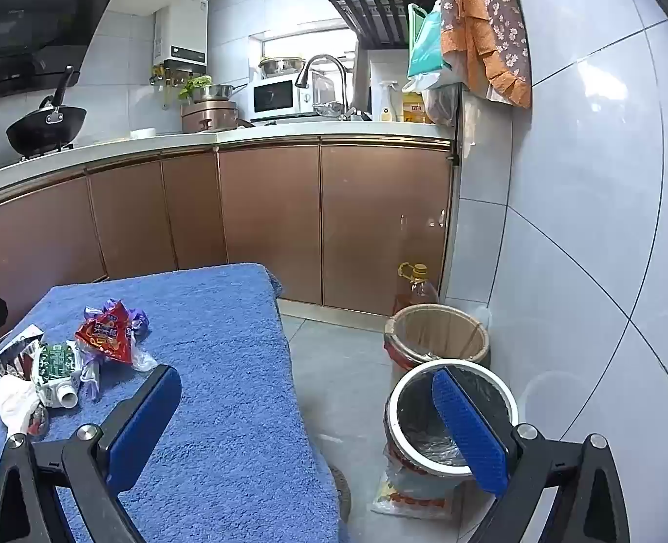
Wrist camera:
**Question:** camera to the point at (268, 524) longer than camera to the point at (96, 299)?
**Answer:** No

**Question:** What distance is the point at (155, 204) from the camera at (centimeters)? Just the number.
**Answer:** 85.3

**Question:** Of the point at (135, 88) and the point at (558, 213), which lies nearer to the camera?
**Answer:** point at (558, 213)

